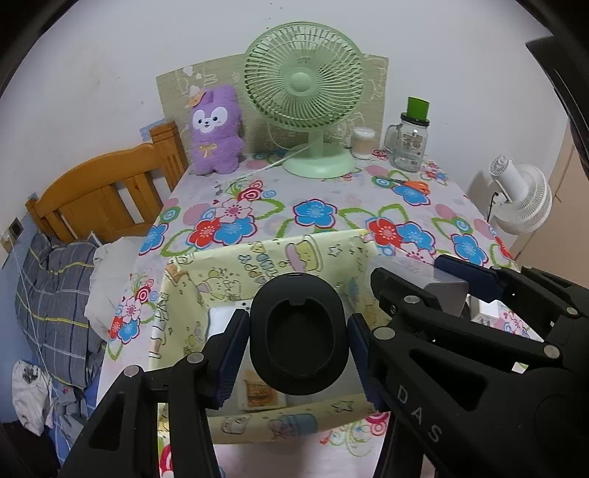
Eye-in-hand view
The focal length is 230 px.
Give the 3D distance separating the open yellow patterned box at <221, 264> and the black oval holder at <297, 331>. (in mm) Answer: ~124 millimetres.
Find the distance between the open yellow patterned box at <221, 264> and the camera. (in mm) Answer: ~206 millimetres.
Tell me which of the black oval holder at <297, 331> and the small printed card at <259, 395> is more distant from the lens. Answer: The small printed card.
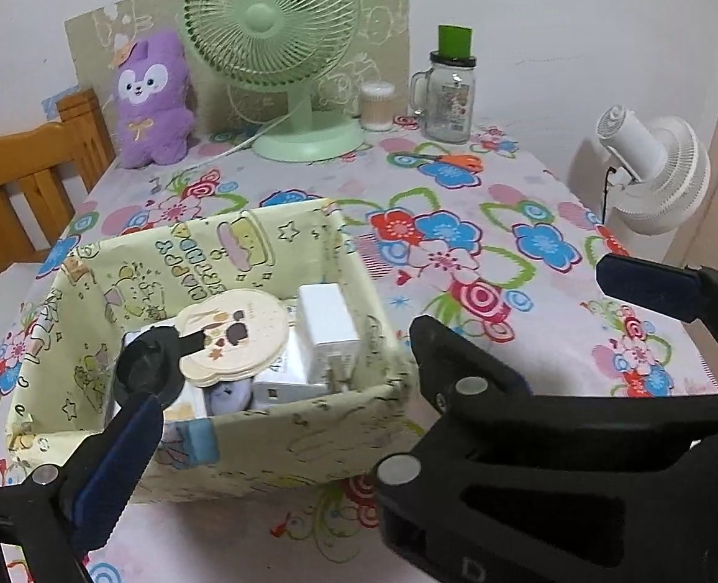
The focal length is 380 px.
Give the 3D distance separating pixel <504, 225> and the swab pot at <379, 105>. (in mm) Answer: ~306 millimetres.
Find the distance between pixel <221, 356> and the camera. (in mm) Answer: ~221 millimetres.
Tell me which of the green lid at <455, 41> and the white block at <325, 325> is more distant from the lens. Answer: The green lid.
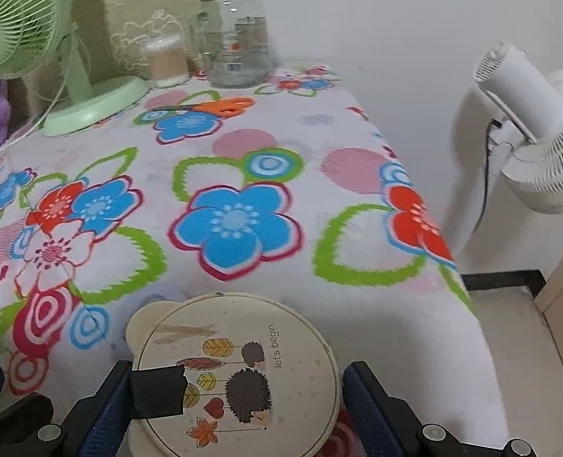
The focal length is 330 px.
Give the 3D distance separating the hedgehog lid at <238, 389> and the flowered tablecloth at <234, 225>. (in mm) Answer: ~114 millimetres.
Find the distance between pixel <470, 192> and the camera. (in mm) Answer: ~697 millimetres.
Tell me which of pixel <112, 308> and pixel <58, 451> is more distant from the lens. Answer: Pixel <112, 308>.
